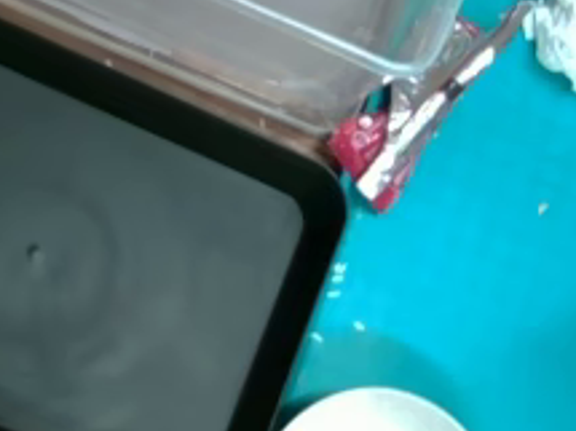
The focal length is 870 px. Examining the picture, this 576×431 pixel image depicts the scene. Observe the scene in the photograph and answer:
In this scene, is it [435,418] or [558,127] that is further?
[558,127]

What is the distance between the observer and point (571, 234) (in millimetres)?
513

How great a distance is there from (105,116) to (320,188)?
4.71 inches

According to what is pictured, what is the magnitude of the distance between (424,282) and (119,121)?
0.18 meters

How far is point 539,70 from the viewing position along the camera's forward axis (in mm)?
528

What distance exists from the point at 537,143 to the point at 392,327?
0.14 metres

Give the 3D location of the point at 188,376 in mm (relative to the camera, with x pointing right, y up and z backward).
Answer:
(-50, -79, -434)

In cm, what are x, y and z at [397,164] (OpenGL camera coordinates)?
(5.7, 2.7, -46.8)

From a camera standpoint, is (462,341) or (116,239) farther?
(462,341)

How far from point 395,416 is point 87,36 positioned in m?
0.25

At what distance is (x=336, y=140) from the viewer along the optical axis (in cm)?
47.2

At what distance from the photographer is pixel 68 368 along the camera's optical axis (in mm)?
418

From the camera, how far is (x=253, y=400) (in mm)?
439

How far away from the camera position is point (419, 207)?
0.49 metres

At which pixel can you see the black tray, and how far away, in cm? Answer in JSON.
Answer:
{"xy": [36, 261], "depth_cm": 42.3}

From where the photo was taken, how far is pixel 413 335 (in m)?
0.47

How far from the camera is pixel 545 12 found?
0.52m

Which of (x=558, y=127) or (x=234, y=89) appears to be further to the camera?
(x=558, y=127)
